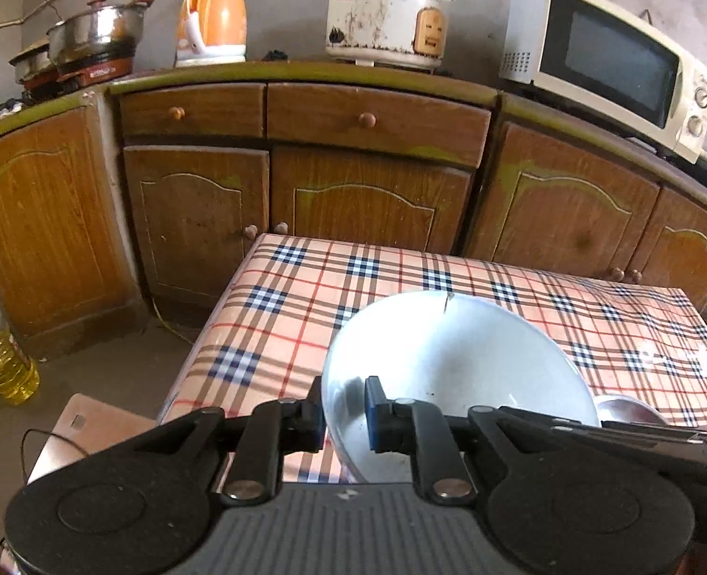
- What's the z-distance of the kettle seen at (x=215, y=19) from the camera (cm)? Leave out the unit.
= 54
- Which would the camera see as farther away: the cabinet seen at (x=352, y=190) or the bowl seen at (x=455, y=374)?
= cabinet
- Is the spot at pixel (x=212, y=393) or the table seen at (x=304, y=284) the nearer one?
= spot at pixel (x=212, y=393)
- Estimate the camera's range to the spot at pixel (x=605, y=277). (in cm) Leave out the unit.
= 62
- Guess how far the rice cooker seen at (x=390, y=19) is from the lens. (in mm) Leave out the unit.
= 542
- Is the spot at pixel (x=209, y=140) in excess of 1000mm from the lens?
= no
